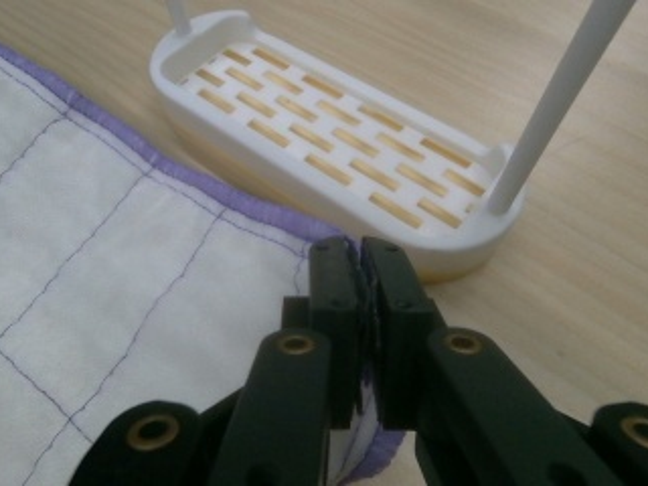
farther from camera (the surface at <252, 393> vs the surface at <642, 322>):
The surface at <642, 322>
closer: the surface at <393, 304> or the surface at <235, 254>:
The surface at <393, 304>
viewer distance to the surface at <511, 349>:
0.151 m
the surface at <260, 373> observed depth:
0.064 m
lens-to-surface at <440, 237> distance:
0.143 m
